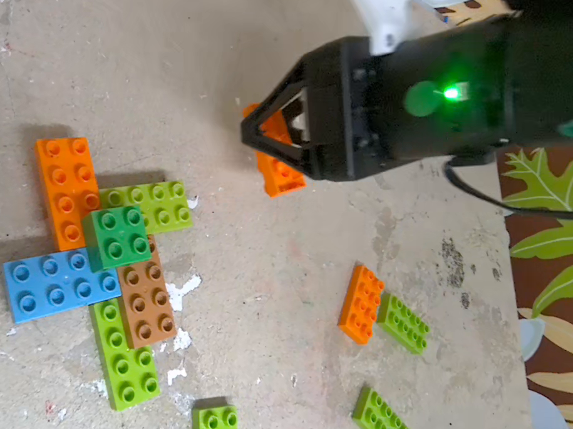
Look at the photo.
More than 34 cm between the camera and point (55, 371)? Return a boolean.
false
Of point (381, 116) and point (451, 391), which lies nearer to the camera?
point (381, 116)
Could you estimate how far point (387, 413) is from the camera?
about 40.0 cm
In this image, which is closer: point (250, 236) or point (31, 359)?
point (31, 359)
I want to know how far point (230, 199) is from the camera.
about 34.3 cm
